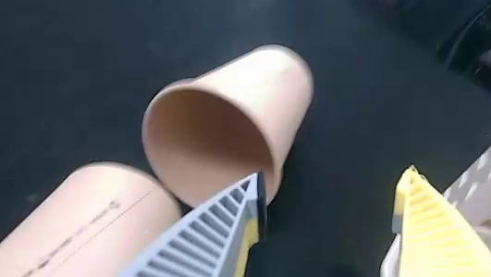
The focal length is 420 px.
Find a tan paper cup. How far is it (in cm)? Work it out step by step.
Location: (223, 126)
Edges: (154, 170), (307, 107)
Span in pixels = √((307 − 154)² + (170 − 107)²) = 165 px
Physical span ≈ 9.3 cm
Distance from the camera = focal length × physical span / span in pixels = 420 × 9.3 / 165 = 23.7 cm
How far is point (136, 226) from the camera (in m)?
0.149
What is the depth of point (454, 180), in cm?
31.3
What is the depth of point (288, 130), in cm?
21.5
